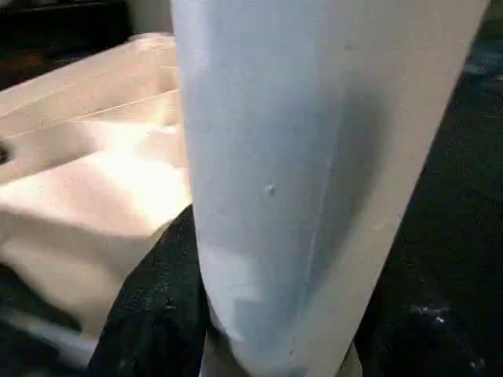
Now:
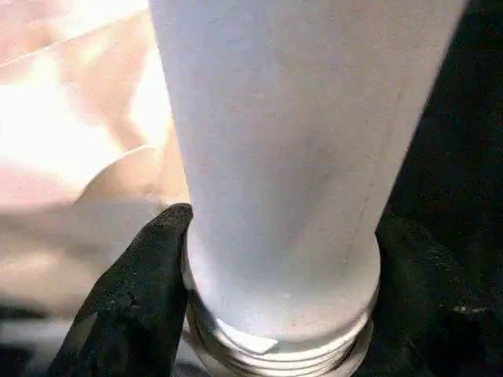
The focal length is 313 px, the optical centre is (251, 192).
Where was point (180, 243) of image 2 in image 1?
on the gripper
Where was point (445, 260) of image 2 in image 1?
on the gripper
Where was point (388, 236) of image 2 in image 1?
on the gripper
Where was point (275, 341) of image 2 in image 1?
out of view
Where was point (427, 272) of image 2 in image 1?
on the gripper
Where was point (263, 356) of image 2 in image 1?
out of view
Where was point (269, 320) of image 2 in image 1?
out of view
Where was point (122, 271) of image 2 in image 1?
on the gripper
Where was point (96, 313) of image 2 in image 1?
on the gripper
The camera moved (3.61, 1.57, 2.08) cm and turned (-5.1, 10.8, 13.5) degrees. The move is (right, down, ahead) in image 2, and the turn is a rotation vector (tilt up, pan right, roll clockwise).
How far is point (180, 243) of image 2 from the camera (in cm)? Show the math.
Match in image 1: it moves with the camera, so can't triangulate
Depth ≈ 8.2 cm
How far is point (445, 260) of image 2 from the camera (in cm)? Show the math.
Match in image 1: it moves with the camera, so can't triangulate
Depth ≈ 7.1 cm
